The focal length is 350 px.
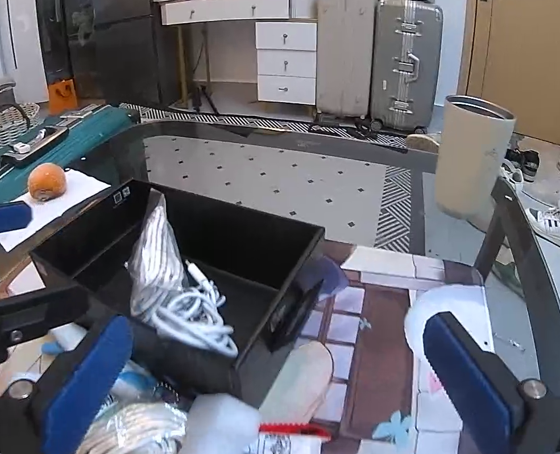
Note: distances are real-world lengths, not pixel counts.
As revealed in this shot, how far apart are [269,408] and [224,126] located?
1.750ft

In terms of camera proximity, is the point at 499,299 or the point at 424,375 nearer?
the point at 424,375

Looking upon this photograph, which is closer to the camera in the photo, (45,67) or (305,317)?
(305,317)

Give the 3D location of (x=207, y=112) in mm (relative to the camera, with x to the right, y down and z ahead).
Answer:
(-469, -735, 2135)

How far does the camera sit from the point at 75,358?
74mm

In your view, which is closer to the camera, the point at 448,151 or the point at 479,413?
the point at 479,413

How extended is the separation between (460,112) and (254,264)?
0.26 meters

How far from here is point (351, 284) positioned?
0.29 metres

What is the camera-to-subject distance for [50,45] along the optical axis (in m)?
2.23

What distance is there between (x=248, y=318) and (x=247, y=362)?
100 millimetres

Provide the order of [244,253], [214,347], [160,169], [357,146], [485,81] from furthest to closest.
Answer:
1. [485,81]
2. [357,146]
3. [160,169]
4. [244,253]
5. [214,347]

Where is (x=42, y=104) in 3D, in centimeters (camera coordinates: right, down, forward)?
(-222.5, -112.7, 256.7)

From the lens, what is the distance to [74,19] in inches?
80.51

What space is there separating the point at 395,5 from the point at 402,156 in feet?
4.56

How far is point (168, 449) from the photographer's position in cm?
15.5

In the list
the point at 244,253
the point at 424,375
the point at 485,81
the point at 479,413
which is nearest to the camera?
the point at 479,413

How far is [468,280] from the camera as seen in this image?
288mm

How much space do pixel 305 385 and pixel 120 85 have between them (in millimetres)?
2516

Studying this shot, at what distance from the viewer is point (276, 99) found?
77.00 inches

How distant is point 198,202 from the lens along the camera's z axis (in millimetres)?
261

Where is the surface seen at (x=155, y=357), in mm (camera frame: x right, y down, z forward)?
(-67, 72, 172)

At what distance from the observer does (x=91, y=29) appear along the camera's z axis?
2072mm

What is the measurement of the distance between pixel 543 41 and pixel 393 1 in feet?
3.78
